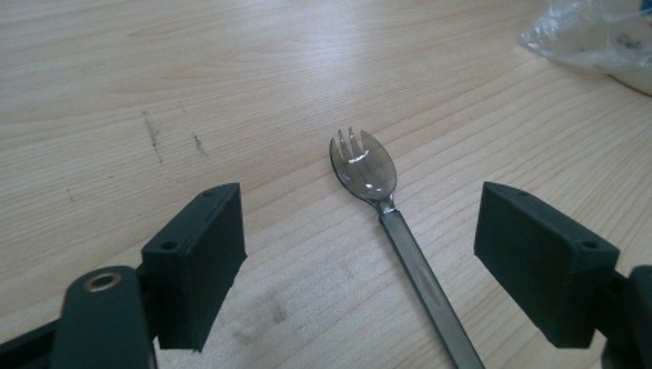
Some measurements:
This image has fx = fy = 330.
Q: How far off is the spot at (53, 295) from whoever took this picture?
1) 9.1 cm
2) 19.7 cm
3) 13.4 cm
A: 3)
Q: When you look at this photo, can you tell me which of the two, the spot at (271, 132) or the spot at (337, 268), is positioned farther away from the camera that took it?
1) the spot at (271, 132)
2) the spot at (337, 268)
A: 1)
Q: What's the distance between the spot at (623, 71) and the spot at (53, 295)?
1) 35.6 cm
2) 76.9 cm
A: 1)
Q: the camera and the spot at (125, 151) less than 9 cm apart?
1) No
2) Yes
A: 1)
